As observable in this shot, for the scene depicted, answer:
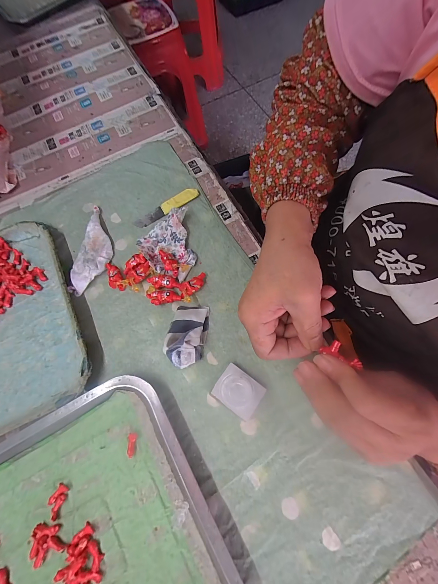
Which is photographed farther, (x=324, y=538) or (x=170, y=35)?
(x=170, y=35)

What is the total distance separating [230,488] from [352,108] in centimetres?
41.3

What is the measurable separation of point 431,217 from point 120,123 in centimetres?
47.2

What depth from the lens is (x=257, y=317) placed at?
0.698ft

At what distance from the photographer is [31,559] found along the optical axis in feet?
0.76

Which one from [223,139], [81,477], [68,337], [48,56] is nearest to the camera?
[81,477]

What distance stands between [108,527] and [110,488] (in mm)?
32

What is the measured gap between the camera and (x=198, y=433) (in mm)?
269

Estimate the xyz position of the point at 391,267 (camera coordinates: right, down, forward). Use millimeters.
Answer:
(161, -23, 226)

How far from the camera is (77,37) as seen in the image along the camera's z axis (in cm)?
50.1

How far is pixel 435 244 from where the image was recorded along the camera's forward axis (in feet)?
0.69

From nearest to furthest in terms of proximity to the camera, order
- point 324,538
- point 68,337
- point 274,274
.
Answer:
point 274,274, point 324,538, point 68,337

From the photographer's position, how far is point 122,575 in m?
0.23

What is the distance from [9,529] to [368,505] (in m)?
0.36

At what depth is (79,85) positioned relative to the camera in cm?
45.3

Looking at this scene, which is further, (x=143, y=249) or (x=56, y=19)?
(x=56, y=19)

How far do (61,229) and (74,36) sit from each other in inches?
18.26

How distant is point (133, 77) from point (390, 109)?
0.46 m

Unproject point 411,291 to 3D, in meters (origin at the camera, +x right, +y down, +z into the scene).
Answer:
(0.170, 0.000, 0.215)

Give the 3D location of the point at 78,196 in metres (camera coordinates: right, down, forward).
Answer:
(-0.217, -0.148, 0.376)

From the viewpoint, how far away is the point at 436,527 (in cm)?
23.3

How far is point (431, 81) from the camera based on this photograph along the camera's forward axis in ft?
0.58

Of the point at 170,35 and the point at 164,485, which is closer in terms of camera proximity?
the point at 164,485
